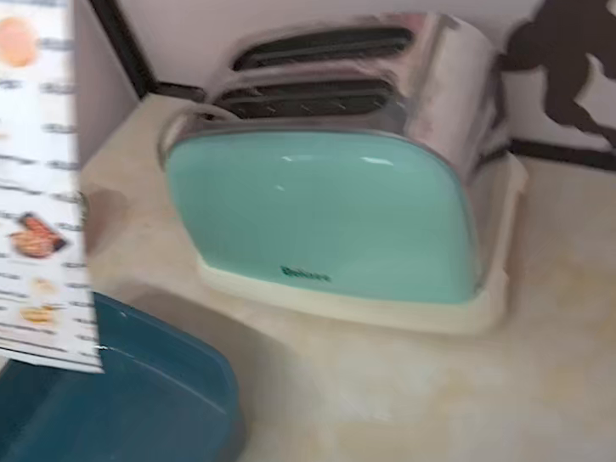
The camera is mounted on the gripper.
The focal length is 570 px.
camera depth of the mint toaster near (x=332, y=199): 45.3 centimeters
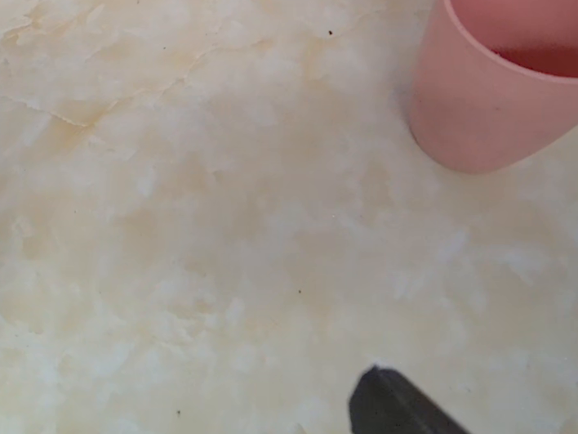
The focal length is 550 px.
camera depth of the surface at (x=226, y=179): 33.2 centimeters
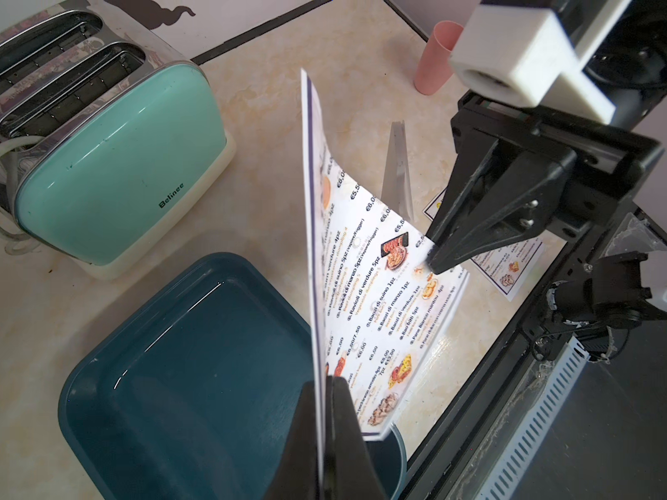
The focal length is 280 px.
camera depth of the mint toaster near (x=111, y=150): 26.5 centimeters
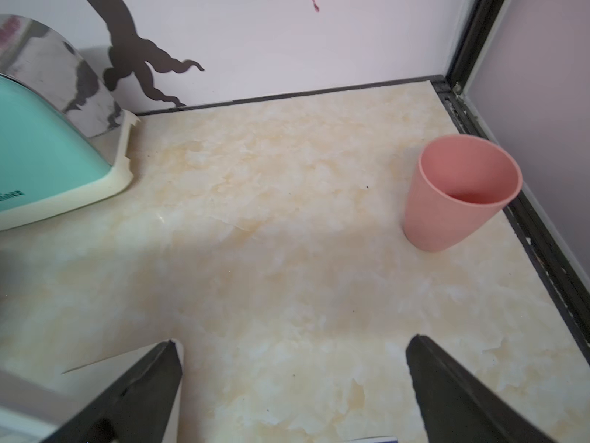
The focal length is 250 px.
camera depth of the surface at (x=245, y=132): 42.9 centimeters
